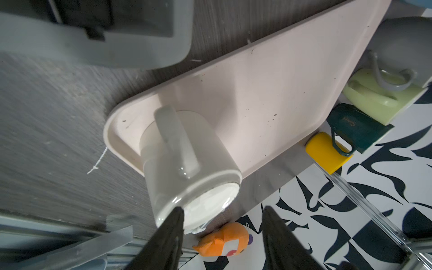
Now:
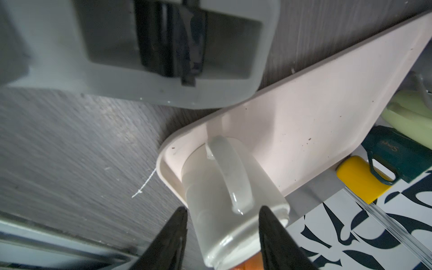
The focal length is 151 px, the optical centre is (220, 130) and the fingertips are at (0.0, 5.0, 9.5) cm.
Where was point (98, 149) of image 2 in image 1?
[31, 121]
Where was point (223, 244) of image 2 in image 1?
[172, 204]
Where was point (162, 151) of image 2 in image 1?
[106, 123]
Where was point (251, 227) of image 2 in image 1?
[198, 189]
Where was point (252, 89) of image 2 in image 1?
[183, 52]
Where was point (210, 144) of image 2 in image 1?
[155, 114]
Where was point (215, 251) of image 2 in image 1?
[163, 214]
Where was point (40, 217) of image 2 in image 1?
out of view
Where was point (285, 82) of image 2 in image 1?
[238, 52]
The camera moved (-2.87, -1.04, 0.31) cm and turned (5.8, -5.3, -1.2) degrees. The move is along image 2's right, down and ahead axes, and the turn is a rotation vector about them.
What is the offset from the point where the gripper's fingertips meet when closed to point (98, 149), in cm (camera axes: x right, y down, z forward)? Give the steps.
Same point in image 1: (31, 121)
Lens distortion: small
Without the rotation = (31, 121) rotated by (-5.8, 5.3, 1.2) degrees = (64, 133)
Shift in x = 64 - 98 = -34 px
Pixels from centre = 64 - 220 = -156 px
Depth = (focal length * move right - pixels from centre * move ahead) / shift = (151 * (-2.87) - (-156) * 0.31) / (-34) = (-433.37 - (-48.36)) / (-34) = -385.01 / (-34) = 11.3 cm
Right of the camera = (x - centre x) * depth / focal length = (98 - 220) * 11.3 / 151 = -9.1 cm
Down from the camera = (y - centre y) * depth / focal length = (149 - 130) * 11.3 / 151 = 1.4 cm
Offset = (right, down, depth) - fingertips = (-9.1, 1.4, 11.3) - (0.0, 5.0, 9.5) = (-9.1, -3.6, 1.8) cm
Between the fingers? no
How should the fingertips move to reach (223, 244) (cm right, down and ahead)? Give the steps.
Same point in image 1: (172, 204)
Lens distortion: small
Without the rotation = (172, 204) rotated by (-5.8, 5.3, 1.2) degrees = (183, 221)
Shift in x = 183 - 223 = -40 px
Pixels from centre = 183 - 220 = -37 px
Depth = (focal length * move right - pixels from centre * move ahead) / shift = (151 * (-2.87) - (-37) * 0.31) / (-40) = (-433.37 - (-11.47)) / (-40) = -421.9 / (-40) = 10.5 cm
Right of the camera: about 0.2 cm
Down from the camera: about 7.4 cm
Offset = (right, down, depth) - fingertips = (0.2, 7.4, 10.5) - (0.0, 5.0, 9.5) = (0.2, 2.4, 1.0) cm
Between the fingers? no
